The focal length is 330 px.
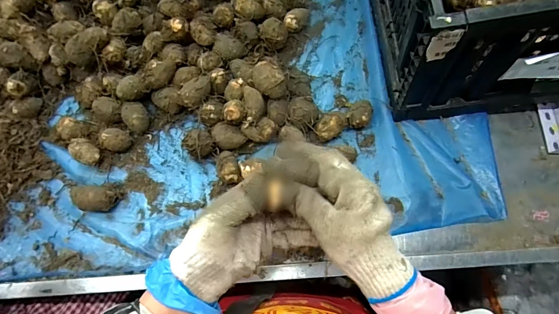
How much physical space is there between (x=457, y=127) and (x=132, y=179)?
50.4 cm

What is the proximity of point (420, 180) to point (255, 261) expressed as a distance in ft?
0.952

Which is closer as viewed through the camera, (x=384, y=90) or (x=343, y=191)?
(x=343, y=191)

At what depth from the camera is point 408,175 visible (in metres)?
0.491

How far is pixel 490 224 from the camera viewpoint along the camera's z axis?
48.1 centimetres

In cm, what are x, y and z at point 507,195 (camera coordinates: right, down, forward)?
(33.6, 5.7, 49.2)

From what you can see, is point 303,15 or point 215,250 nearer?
point 215,250

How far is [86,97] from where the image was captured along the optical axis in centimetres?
52.8

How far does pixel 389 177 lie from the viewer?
0.491 m

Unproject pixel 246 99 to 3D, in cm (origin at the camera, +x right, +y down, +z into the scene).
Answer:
(-4.7, -8.3, 48.6)

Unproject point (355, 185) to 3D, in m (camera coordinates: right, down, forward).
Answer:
(0.067, 0.025, 0.295)

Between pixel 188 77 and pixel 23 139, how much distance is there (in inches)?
10.72

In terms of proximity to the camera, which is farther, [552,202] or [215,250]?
[552,202]

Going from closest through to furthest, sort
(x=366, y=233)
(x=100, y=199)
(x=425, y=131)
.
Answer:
(x=366, y=233), (x=100, y=199), (x=425, y=131)

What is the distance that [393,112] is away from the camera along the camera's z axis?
0.521m

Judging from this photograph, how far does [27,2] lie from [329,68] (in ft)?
1.610

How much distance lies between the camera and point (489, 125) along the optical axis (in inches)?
20.31

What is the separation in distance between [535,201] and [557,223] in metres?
0.041

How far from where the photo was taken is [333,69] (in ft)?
1.848

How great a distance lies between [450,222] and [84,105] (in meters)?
0.582

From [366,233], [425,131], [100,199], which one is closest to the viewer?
[366,233]

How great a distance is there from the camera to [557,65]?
428mm

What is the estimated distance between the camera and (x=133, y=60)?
0.524 m
